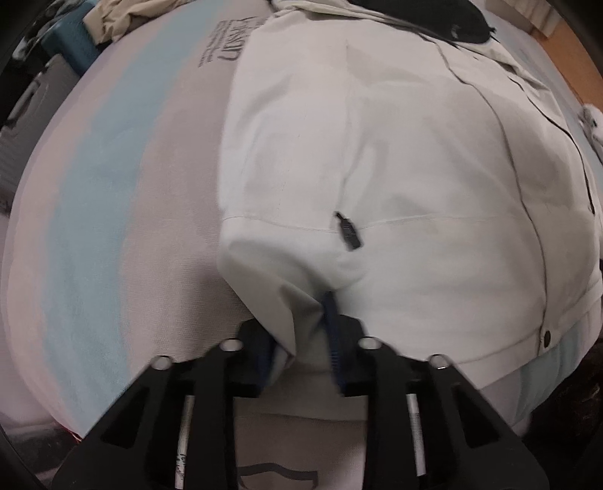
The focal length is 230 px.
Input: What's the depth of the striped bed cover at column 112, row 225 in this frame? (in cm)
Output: 13.7cm
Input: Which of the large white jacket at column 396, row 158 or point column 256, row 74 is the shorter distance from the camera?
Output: the large white jacket at column 396, row 158
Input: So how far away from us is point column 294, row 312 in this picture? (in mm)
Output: 105mm
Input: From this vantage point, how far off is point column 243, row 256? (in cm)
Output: 10.7cm
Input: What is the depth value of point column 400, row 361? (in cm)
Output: 6.7cm
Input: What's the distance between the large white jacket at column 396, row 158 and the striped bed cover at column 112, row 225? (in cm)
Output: 21.2cm
